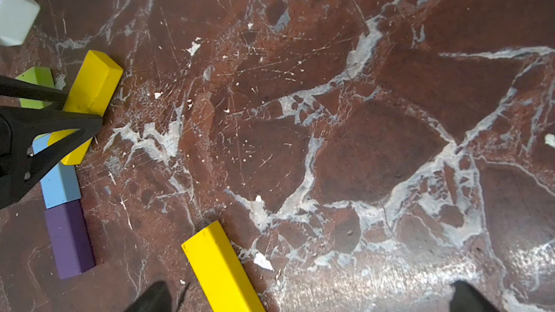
(1) the purple block near (67, 227) how wide
I need it in m.
Solution: About 0.033 m.
(2) I'm wondering how far the light blue block near (60, 181) is from the purple block near (67, 227). I need it in m.
Solution: About 0.038 m.
(3) The light blue block near (60, 181) — depth (m)?
Solution: About 0.290 m.
